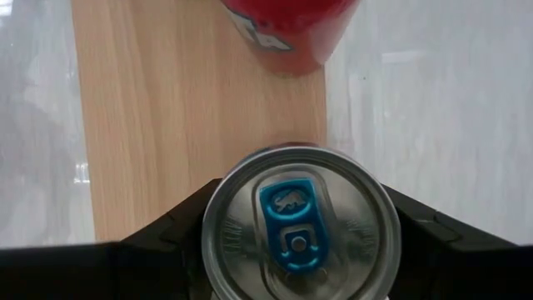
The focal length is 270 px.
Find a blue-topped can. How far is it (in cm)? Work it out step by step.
Pixel: (301, 230)
Opposite edges: (204, 220), (398, 222)
Span in pixels = √((398 - 204)² + (222 - 220)²) = 194 px
Physical span ≈ 5.1 cm
Distance = focal length × physical span / span in pixels = 270 × 5.1 / 194 = 7.1 cm
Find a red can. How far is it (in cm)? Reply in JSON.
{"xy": [291, 29], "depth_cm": 9.5}
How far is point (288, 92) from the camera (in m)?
0.200
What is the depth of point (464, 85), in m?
0.227
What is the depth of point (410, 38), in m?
0.229
